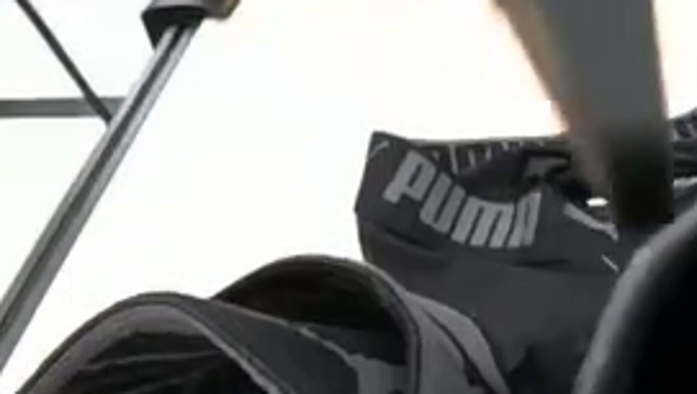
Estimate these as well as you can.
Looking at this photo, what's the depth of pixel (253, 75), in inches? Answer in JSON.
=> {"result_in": 19.3}
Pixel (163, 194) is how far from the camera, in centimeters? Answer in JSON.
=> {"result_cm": 41.9}
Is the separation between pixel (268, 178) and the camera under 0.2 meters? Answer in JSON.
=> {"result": false}
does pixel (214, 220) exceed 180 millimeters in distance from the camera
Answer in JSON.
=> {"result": true}
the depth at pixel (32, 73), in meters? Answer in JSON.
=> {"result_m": 1.981}
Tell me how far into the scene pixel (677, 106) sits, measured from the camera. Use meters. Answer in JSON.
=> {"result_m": 0.409}
